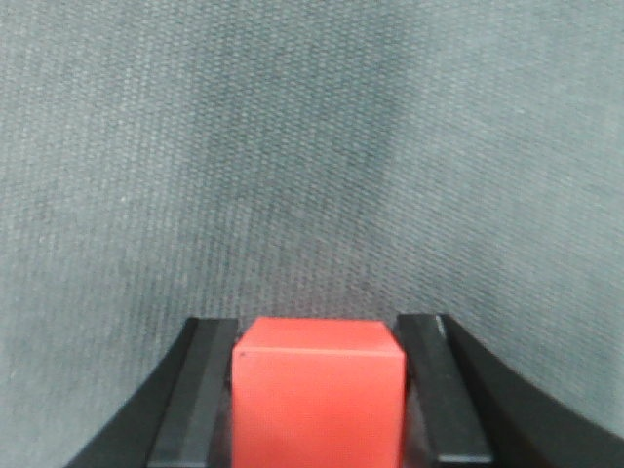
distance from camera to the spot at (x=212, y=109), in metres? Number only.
0.138
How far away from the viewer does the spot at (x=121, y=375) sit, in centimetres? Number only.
13.7
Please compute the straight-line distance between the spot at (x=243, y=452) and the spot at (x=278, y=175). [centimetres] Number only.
7.2
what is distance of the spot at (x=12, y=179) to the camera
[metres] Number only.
0.140
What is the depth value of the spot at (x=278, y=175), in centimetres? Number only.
13.7
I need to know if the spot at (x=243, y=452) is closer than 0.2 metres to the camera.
Yes
